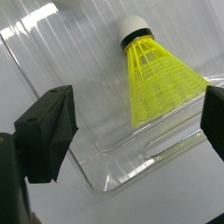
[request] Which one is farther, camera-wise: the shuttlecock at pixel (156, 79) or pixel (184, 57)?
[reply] pixel (184, 57)
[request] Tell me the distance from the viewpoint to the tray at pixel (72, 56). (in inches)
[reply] 6.9
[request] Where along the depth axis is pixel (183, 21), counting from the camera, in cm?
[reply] 17.6
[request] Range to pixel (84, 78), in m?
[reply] 0.178
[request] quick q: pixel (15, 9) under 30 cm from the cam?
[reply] yes
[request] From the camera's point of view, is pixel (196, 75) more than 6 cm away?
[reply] yes
